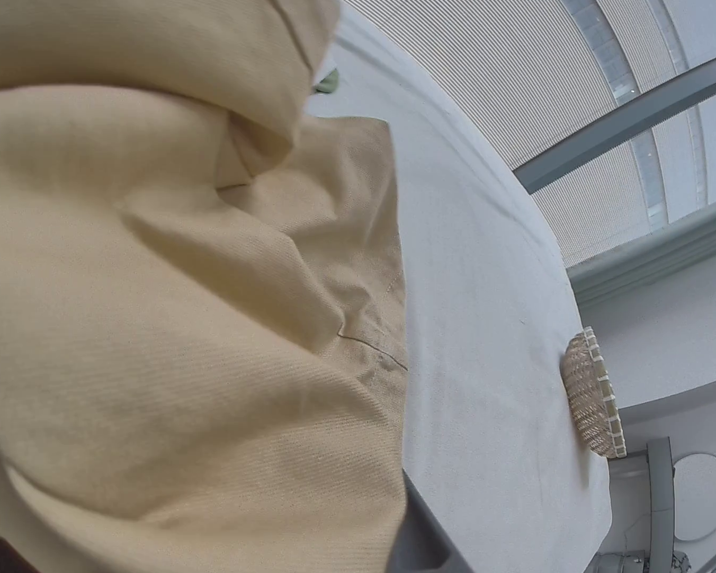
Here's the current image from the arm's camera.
What distance is the spot at [448, 298] from the camera at (inches)? Roughly is fine. Write numbers in words.
ten inches

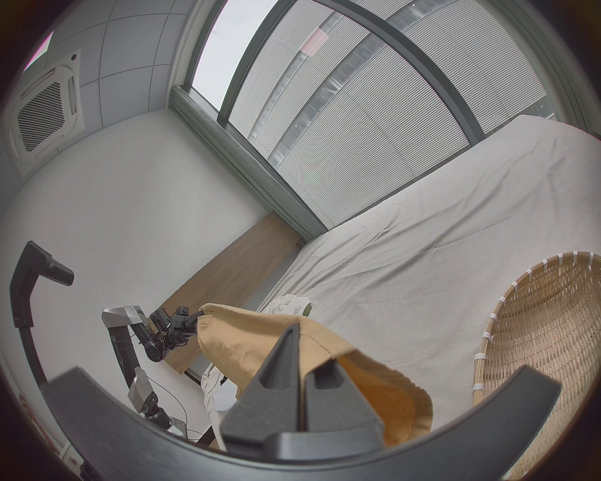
What distance is the spot at [208, 219] from the camera at (inches)? Roughly is fine. Write numbers in words.
fifty inches

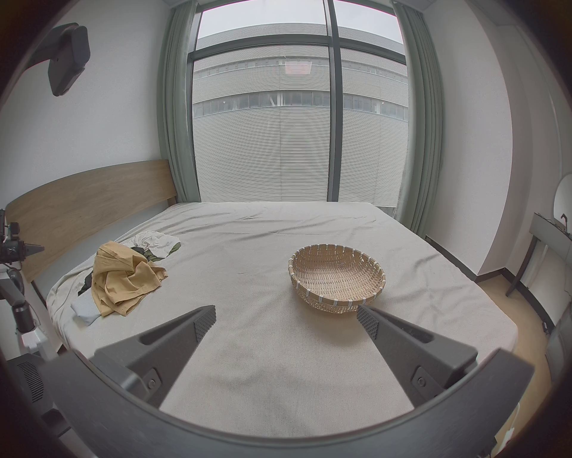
What distance is the spot at [289, 291] from the camera at (inches)? Roughly is fine. Write numbers in words.
seventeen inches

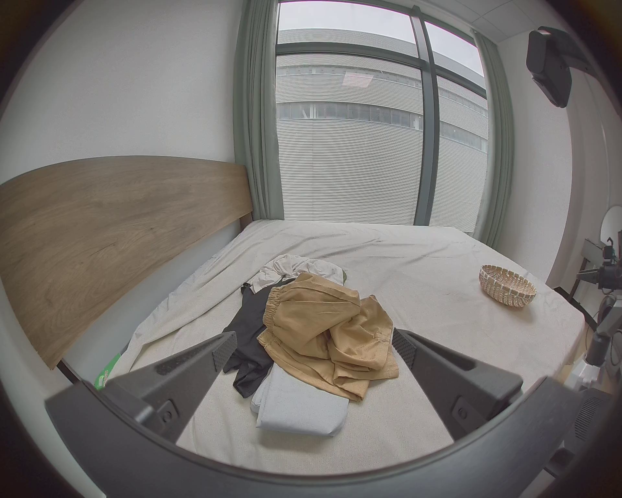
What distance is the spot at [372, 183] from the camera at (inches)? Roughly is fine. Write numbers in words.
fifty-six inches

